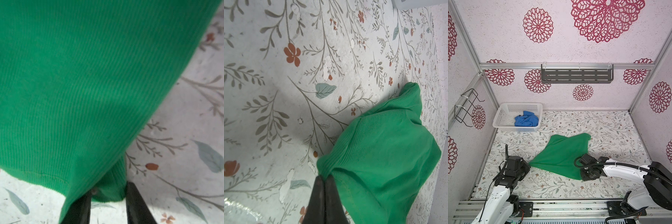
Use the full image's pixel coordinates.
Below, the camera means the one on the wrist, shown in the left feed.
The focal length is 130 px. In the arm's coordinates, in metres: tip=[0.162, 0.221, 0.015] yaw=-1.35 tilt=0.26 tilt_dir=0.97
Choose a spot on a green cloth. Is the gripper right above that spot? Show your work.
Green cloth: pixel (54, 82)
Going straight down, the gripper lands at: (107, 190)
Offset right in the image ≈ -0.028 m
Offset up in the image ≈ 0.071 m
Image right, in the arm's axes = (cos(yaw), sin(yaw)) = (cos(-1.35), sin(-1.35)) = (0.219, -0.976)
Image up, in the arm's axes = (-sin(yaw), cos(yaw)) = (0.976, 0.219)
Move = offset right × image right + offset up × image up = -0.028 × (0.219, -0.976) + 0.071 × (0.976, 0.219) = (0.063, 0.043) m
Goal = tip + move = (0.162, 0.221) + (0.063, 0.043) = (0.225, 0.264) m
Distance to move = √(0.063² + 0.043²) = 0.076 m
Lined up (within 0.02 m)? 0.076 ≥ 0.02, so no
